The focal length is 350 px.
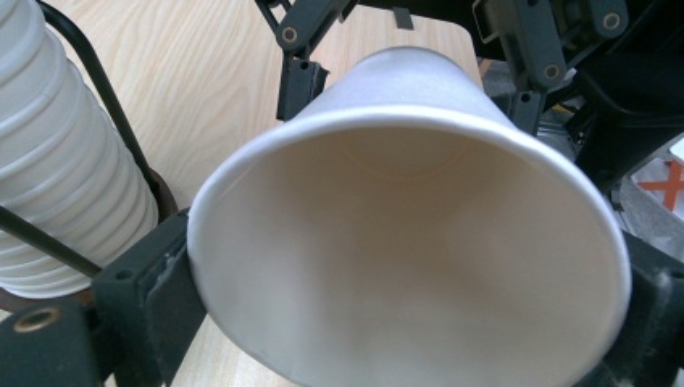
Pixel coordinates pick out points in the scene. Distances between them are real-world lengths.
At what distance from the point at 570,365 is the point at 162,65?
36.7 cm

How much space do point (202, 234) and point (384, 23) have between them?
424 mm

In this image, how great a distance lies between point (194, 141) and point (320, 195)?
0.195 meters

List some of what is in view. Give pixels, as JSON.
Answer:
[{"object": "black wire holder", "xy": [105, 94]}]

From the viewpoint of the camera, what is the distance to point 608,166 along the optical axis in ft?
1.346

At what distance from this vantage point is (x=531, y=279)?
0.268 feet

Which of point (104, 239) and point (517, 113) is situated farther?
point (104, 239)

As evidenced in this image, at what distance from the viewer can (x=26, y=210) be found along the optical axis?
13.1 centimetres

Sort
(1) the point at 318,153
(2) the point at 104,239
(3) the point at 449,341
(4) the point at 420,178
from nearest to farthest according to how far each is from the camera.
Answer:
1. (3) the point at 449,341
2. (1) the point at 318,153
3. (4) the point at 420,178
4. (2) the point at 104,239

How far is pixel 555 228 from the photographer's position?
74 mm

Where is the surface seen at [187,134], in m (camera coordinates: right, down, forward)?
(-0.125, -0.048, 0.281)

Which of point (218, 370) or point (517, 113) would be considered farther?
point (218, 370)

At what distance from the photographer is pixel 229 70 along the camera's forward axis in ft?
1.102

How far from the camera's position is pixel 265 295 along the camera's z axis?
0.102m

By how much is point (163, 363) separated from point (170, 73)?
0.318 metres

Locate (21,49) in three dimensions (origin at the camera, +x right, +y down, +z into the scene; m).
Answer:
(-0.103, -0.046, 0.112)

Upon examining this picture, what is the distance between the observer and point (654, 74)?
36.6cm

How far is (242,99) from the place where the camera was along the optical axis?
1.033 ft
